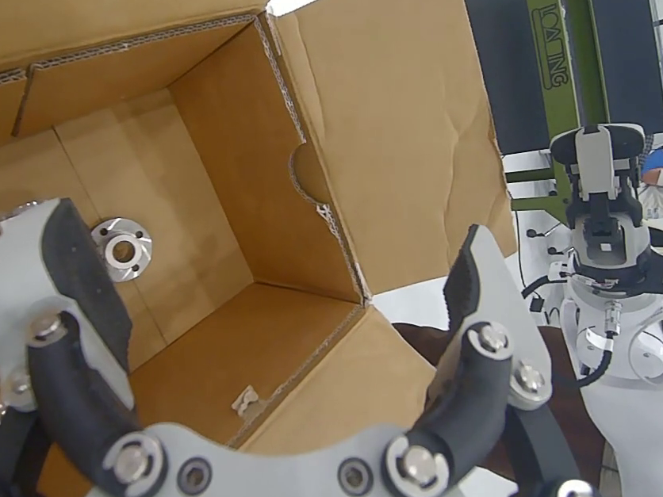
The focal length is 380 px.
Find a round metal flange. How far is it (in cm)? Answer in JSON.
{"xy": [122, 242], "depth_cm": 31.3}
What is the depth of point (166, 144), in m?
0.352
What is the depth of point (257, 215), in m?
0.353
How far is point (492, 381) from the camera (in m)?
0.070
